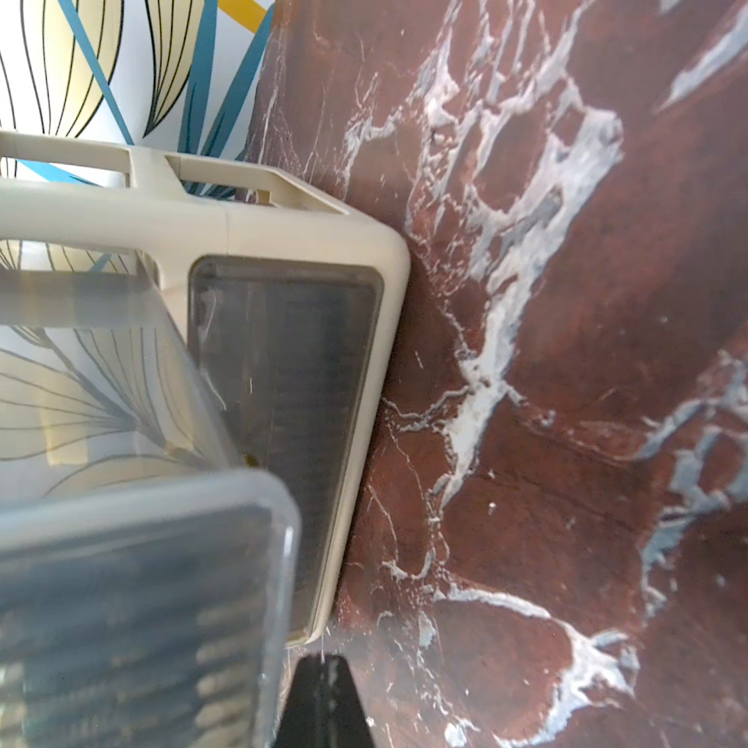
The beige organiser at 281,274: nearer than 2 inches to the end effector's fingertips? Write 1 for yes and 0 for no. 0
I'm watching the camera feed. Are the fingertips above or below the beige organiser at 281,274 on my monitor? below
